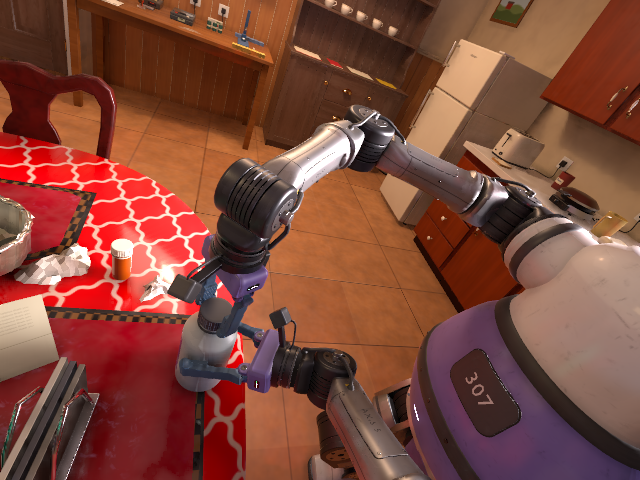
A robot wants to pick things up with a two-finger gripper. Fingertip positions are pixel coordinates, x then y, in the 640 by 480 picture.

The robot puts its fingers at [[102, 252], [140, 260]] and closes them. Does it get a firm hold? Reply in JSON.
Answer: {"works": true}

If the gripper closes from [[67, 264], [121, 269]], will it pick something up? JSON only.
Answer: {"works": false, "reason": "slips"}

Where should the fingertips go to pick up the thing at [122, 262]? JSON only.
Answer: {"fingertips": [[104, 256], [138, 256]]}

